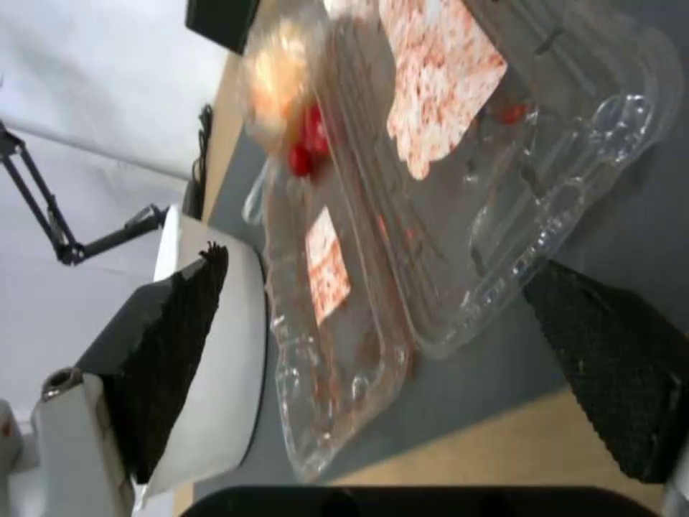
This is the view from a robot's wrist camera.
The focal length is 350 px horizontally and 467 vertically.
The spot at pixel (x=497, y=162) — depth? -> 13.9 centimeters
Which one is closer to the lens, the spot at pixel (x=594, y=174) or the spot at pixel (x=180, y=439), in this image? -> The spot at pixel (x=594, y=174)
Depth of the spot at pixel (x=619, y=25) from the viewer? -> 11.2 centimeters
